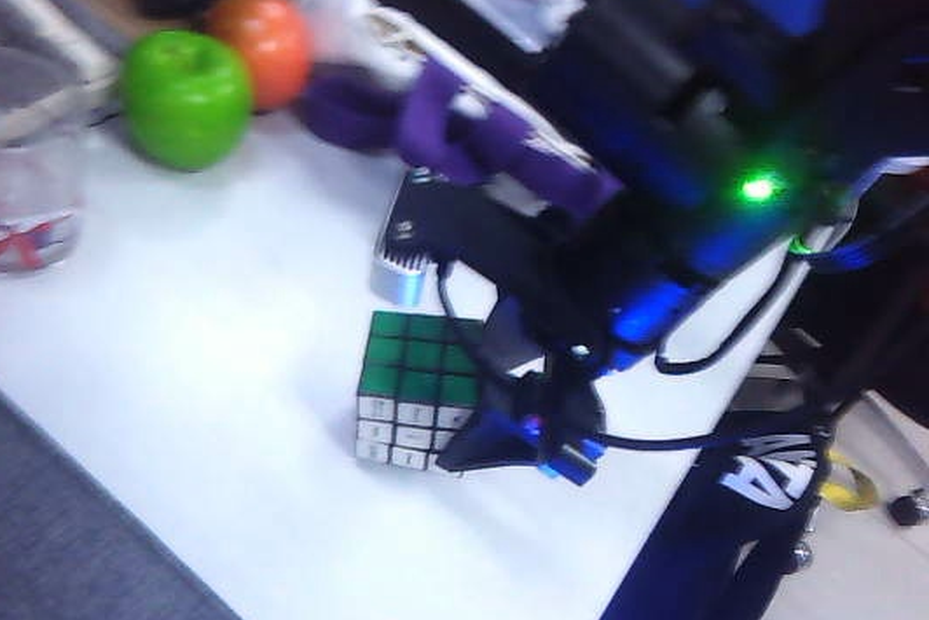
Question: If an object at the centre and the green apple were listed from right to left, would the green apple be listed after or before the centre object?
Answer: After.

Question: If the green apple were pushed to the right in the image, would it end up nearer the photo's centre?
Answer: Yes.

